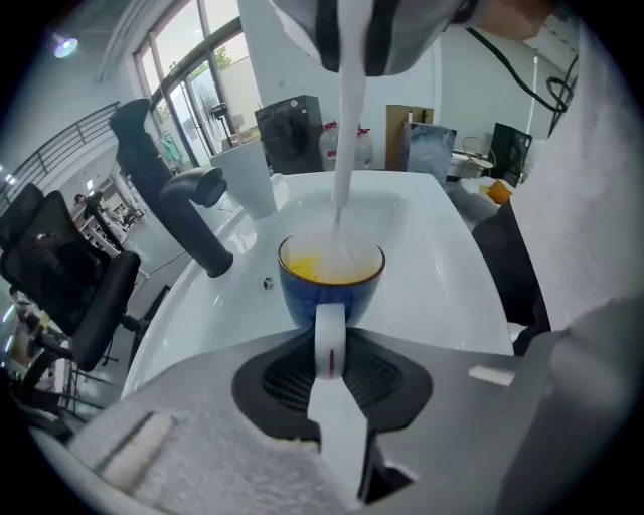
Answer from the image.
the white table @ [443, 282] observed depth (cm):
13.6
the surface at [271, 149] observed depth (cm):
148.2
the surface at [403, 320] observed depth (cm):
12.5
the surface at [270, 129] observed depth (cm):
131.2
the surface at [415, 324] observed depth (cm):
12.0
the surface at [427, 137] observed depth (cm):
115.4
